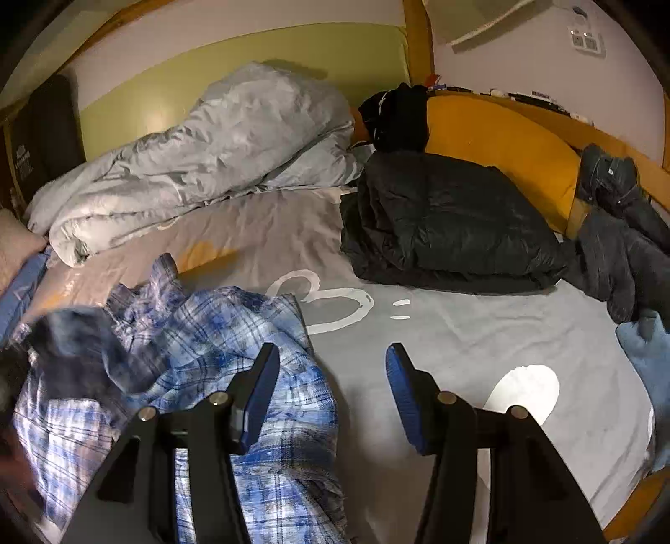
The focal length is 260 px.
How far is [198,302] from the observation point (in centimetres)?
28.0

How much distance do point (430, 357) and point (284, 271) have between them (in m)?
0.233

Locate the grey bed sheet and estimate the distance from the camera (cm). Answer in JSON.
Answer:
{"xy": [461, 335], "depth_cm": 24.1}

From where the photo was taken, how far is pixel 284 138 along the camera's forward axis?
0.525 meters

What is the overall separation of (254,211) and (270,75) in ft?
1.147

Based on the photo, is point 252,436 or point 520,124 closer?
point 252,436

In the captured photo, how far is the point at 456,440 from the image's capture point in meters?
0.056

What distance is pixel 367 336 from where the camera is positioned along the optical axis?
0.262 m

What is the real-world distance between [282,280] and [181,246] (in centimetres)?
29.1

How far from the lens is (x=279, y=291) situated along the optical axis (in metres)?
0.338

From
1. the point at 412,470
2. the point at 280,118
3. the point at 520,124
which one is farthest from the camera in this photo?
the point at 280,118

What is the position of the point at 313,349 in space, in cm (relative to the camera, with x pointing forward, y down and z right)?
(26.0, 6.8, -1.9)

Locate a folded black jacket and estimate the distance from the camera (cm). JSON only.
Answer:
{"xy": [448, 218], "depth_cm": 24.6}

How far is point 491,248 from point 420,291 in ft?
0.326

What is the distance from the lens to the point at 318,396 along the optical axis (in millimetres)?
192

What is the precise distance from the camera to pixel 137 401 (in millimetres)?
208

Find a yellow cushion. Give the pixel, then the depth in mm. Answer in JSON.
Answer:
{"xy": [503, 142], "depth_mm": 402}

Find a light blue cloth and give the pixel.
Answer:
[645,347]

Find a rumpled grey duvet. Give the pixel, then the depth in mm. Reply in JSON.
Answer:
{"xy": [201, 159], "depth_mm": 552}

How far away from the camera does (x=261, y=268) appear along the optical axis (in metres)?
0.382

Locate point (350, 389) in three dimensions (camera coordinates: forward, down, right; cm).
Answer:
(21.9, 9.6, 1.6)

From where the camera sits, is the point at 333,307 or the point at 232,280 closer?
the point at 333,307
